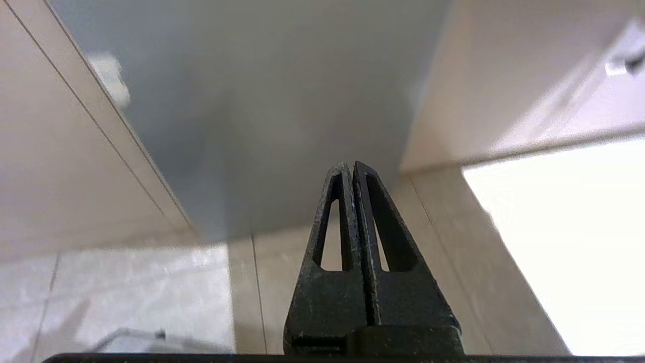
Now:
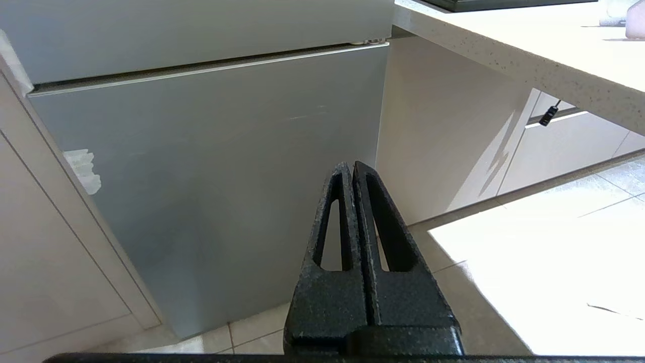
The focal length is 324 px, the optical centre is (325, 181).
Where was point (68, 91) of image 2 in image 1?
out of view
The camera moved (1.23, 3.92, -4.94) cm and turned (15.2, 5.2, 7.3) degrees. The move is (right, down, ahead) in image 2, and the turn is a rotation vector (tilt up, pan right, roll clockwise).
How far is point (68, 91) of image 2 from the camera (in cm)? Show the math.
In image 1: out of view, so can't triangulate
Depth: about 51.2 cm
